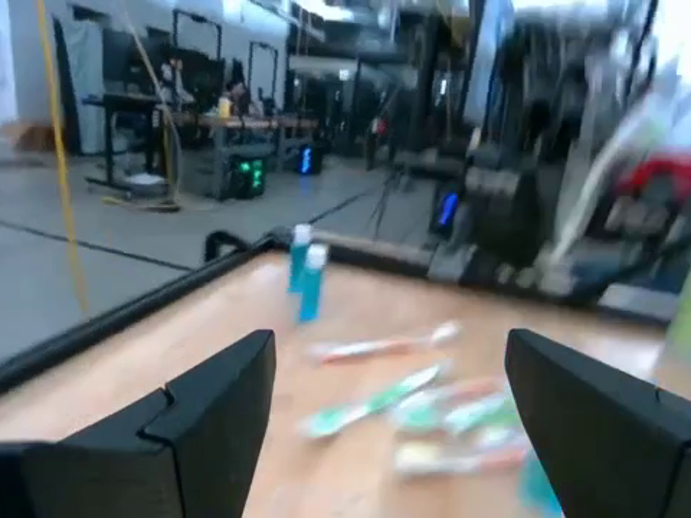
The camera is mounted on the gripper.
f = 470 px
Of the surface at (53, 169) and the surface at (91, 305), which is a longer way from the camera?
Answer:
surface at (53, 169)
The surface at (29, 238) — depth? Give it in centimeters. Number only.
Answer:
330
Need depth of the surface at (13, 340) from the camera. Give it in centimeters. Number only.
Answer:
205
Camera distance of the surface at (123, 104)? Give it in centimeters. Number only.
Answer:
460
